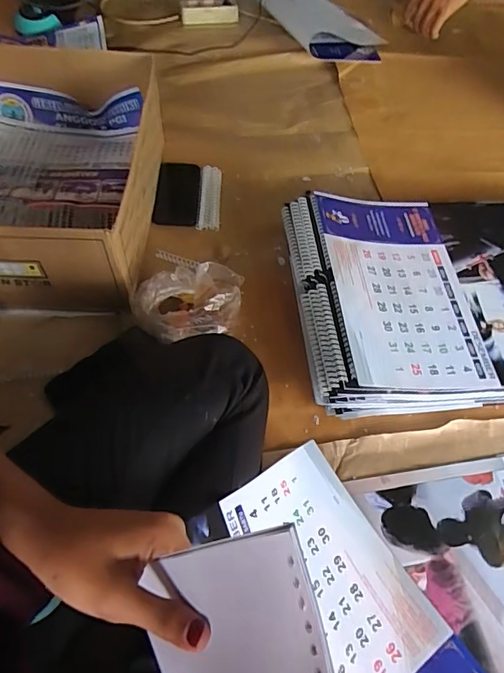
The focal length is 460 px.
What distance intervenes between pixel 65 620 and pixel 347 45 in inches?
54.30

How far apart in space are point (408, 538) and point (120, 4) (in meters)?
1.477

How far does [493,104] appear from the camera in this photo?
1.175 meters

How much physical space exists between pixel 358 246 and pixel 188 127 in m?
0.517

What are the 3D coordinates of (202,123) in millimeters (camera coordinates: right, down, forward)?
(-109, -468, 1040)

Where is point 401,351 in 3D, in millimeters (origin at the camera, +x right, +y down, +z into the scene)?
(215, 22, 657)

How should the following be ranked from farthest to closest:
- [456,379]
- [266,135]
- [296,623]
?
[266,135] > [456,379] > [296,623]

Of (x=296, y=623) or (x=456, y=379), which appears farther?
(x=456, y=379)

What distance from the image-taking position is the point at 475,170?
1.004 metres

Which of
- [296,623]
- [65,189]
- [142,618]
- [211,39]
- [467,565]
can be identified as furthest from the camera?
[211,39]

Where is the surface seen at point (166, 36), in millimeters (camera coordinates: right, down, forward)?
(-218, -773, 1224)

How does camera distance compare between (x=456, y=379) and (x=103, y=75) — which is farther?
(x=103, y=75)

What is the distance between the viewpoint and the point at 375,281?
0.721 meters

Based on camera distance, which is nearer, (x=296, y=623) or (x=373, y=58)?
(x=296, y=623)

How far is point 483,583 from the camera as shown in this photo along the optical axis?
0.552m

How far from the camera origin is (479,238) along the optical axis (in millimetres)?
809

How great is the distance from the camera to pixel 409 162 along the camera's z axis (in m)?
0.993

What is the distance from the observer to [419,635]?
51.5 cm

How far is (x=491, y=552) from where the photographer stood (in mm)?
572

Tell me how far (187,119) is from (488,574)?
1.015 m

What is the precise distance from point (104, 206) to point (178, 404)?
514mm

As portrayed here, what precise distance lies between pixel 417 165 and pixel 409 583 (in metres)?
0.811

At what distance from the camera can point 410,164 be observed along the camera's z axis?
990mm
